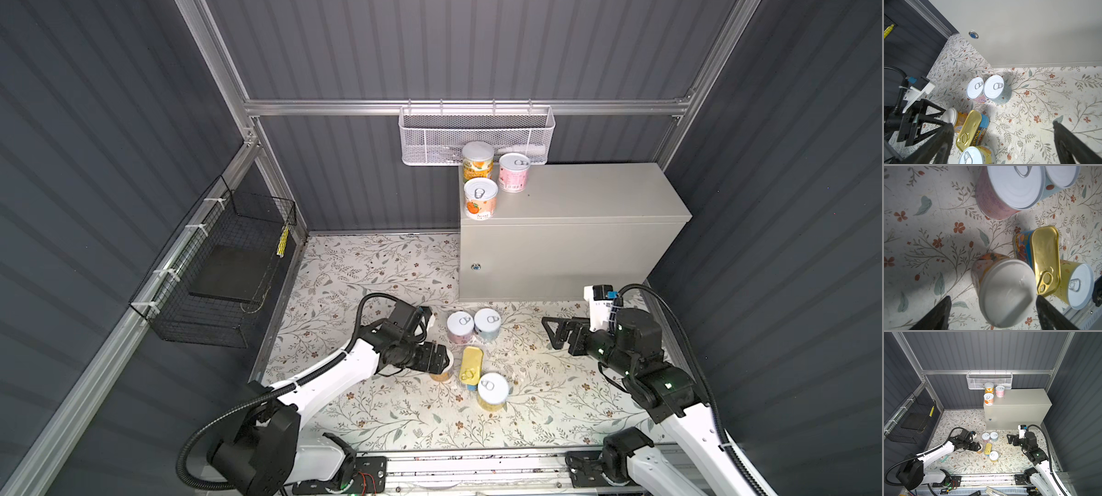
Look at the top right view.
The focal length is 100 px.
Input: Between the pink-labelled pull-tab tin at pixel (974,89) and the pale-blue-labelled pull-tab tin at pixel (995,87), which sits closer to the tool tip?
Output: The pale-blue-labelled pull-tab tin
